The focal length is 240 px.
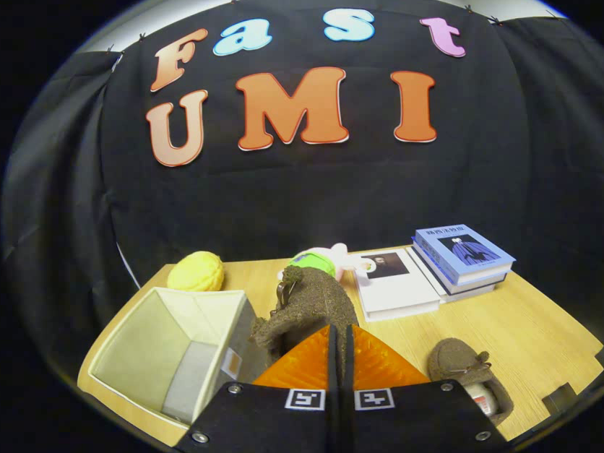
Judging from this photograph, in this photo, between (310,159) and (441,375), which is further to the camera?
(310,159)

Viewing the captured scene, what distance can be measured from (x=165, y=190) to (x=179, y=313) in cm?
66.0

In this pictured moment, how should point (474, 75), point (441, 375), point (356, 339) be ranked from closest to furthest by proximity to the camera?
1. point (356, 339)
2. point (441, 375)
3. point (474, 75)

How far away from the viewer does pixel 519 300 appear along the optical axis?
339mm

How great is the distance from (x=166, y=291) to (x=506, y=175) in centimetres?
115.6

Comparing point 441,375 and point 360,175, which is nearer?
point 441,375

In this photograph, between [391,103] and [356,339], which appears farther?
[391,103]

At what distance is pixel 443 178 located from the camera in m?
0.72

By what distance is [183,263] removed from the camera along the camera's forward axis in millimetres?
583

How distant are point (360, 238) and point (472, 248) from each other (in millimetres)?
423

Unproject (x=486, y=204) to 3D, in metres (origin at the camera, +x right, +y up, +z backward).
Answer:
(0.724, 0.103, -0.729)

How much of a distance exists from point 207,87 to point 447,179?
96.4 cm

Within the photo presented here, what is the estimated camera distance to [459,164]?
692 mm

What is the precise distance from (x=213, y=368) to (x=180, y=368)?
26.4 cm

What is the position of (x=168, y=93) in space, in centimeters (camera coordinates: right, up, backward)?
(-56.8, 59.5, -68.6)

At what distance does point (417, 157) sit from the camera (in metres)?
0.70

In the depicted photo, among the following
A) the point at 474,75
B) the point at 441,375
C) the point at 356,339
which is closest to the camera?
the point at 356,339

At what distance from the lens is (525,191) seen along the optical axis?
662mm

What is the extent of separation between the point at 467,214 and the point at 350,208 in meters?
0.47

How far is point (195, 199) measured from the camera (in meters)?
0.83

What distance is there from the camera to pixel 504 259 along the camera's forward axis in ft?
1.21

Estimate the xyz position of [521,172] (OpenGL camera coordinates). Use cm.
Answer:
(89.3, 27.0, -64.2)

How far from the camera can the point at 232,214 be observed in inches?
33.10
